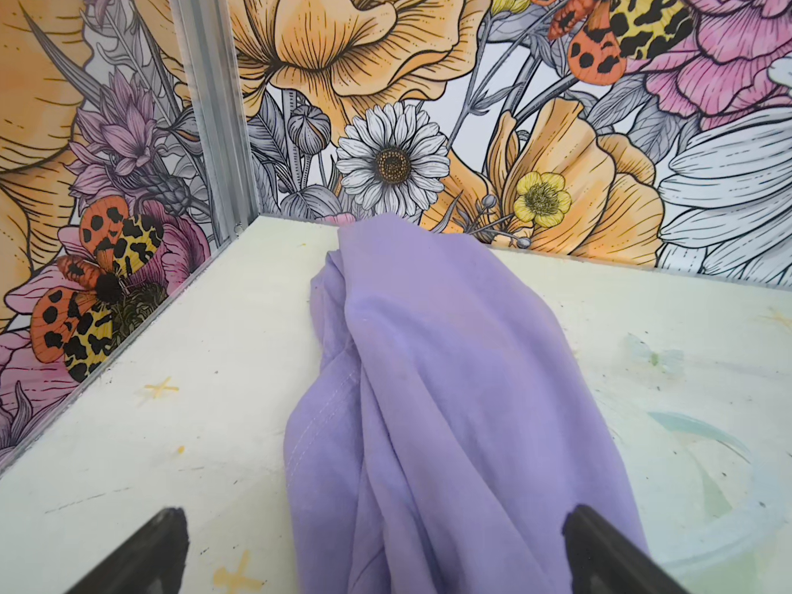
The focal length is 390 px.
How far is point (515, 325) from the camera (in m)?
0.251
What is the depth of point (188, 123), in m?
0.404
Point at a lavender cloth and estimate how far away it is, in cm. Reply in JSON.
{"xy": [450, 444], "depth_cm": 18.1}
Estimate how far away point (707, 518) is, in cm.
20.9
